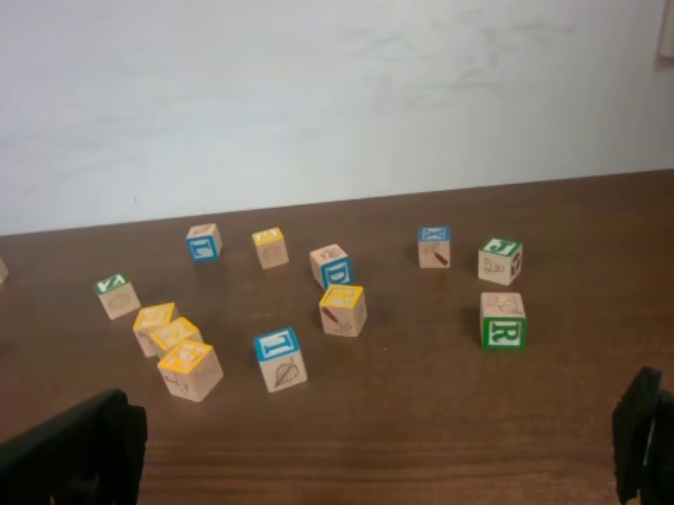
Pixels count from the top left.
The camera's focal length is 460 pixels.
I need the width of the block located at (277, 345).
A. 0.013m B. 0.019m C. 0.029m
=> C. 0.029m
